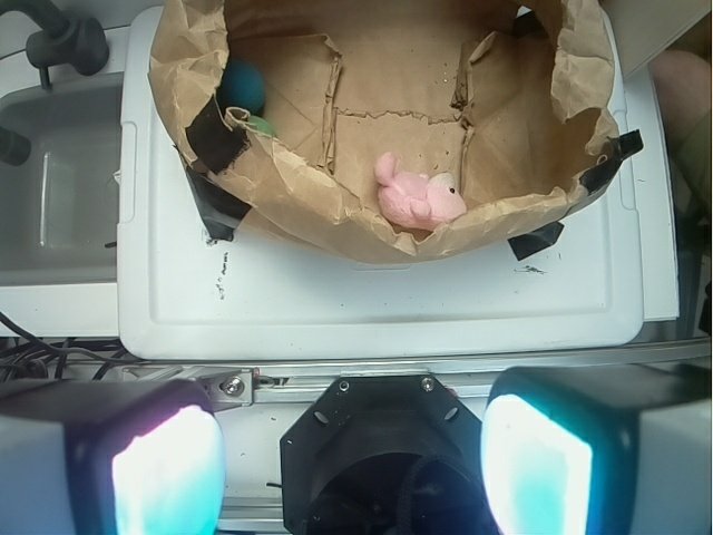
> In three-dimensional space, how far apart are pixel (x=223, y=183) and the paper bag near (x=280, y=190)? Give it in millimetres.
~35 mm.
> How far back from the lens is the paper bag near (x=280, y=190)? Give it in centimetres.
~17.0 cm.
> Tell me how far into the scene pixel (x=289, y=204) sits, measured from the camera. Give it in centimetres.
~17.2 cm.
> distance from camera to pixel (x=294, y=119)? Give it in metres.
~0.287 m.
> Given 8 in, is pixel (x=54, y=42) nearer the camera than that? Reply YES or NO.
NO.
